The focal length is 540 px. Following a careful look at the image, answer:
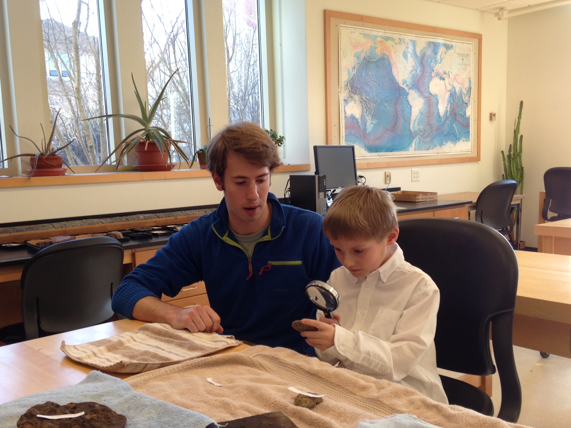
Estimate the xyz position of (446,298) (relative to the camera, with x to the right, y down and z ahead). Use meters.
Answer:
(0.44, 0.23, 1.49)

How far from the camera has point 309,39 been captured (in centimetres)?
420

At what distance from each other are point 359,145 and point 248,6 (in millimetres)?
1429

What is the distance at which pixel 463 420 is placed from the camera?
806 millimetres

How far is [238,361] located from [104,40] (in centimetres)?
300

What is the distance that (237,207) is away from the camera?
1.53m

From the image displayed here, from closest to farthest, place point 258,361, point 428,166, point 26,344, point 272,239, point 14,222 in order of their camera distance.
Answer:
point 258,361, point 26,344, point 272,239, point 14,222, point 428,166

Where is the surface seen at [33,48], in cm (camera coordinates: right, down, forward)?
(-147, -97, 315)

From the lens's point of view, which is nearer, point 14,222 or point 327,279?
point 327,279

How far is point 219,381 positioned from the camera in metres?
1.00

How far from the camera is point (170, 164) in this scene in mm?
3560

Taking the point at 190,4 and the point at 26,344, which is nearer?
the point at 26,344

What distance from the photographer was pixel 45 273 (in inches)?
87.2

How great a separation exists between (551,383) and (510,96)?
13.1 ft

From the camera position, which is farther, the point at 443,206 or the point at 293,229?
the point at 443,206

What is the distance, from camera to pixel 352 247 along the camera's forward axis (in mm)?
1313

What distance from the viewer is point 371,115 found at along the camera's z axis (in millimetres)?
4672

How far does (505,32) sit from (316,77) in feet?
9.30

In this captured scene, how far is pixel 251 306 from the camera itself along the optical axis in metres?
1.58

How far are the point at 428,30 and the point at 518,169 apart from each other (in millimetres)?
1866

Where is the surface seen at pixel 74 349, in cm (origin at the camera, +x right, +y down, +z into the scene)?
(-47, 30, 120)

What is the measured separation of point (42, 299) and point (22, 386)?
1335 millimetres

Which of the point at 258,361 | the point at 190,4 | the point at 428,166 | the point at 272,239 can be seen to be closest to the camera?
the point at 258,361
